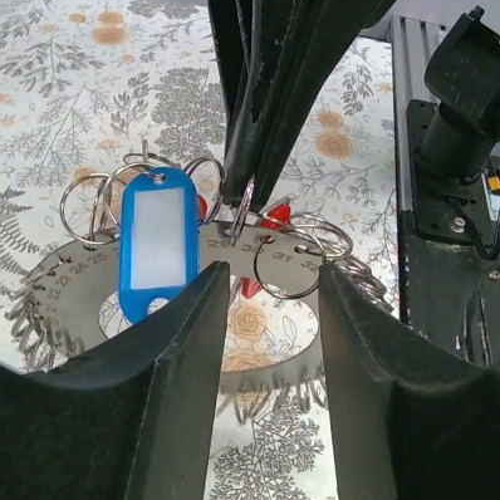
### Would it be wrong to deny that the red-tagged key @ (282, 212) is to the left of the blue-tagged key @ (161, 206), from the camera's perspective?
No

### If this photo were flipped vertically, top to bottom, would the red-tagged key @ (282, 212) be on the left or right side of the blue-tagged key @ (161, 206)?
Right

